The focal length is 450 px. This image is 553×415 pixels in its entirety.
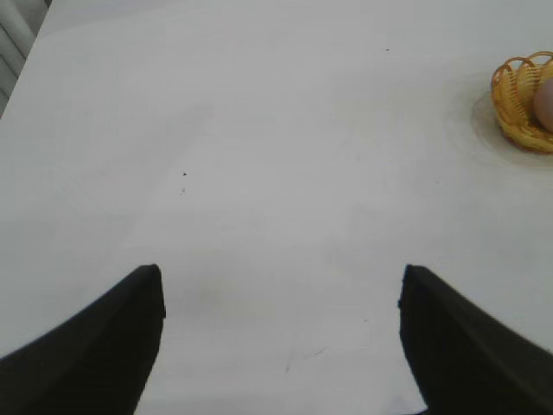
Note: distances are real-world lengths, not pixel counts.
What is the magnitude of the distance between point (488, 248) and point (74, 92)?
44.1 centimetres

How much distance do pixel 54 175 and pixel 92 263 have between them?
0.356ft

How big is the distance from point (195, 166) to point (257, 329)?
0.559 ft

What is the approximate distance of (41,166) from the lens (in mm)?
427

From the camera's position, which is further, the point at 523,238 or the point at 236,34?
the point at 236,34

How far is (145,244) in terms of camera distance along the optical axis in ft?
1.24

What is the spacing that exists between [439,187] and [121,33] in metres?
0.41

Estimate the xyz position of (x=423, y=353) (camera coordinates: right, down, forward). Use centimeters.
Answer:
(3.3, 3.7, 10.6)

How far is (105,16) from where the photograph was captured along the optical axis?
1.868 feet

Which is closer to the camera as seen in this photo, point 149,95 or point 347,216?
point 347,216

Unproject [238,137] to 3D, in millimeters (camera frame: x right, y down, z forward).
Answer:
(-43, -59, 449)

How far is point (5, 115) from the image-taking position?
18.46 inches

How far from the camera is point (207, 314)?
0.34m

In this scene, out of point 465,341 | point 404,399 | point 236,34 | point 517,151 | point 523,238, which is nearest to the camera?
point 465,341

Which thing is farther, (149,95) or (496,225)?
(149,95)

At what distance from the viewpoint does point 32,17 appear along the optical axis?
628mm

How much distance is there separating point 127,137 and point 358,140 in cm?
23.1

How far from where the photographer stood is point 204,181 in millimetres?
418

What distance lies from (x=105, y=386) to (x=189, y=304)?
268 millimetres

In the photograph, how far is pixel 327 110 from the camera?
1.550 feet

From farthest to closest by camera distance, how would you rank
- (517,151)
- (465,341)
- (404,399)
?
(517,151), (404,399), (465,341)

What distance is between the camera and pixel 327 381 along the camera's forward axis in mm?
316

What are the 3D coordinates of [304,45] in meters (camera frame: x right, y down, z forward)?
(0.027, -0.180, 0.535)
